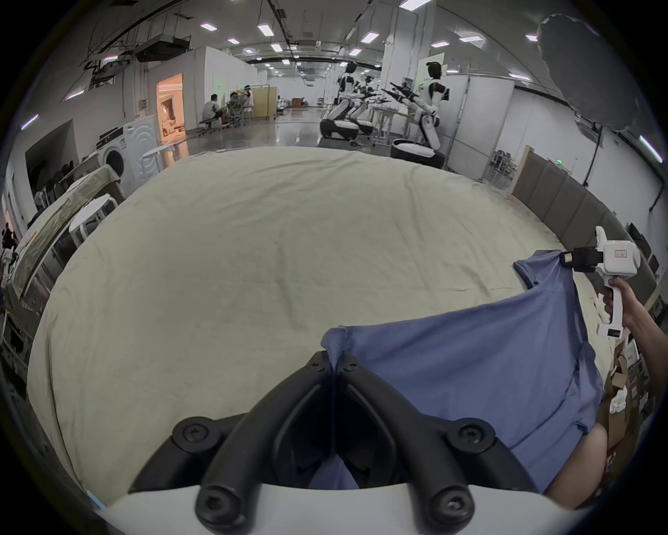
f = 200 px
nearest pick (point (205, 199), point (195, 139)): Point (205, 199)
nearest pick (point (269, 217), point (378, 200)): Point (269, 217)
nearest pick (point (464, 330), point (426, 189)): Point (464, 330)
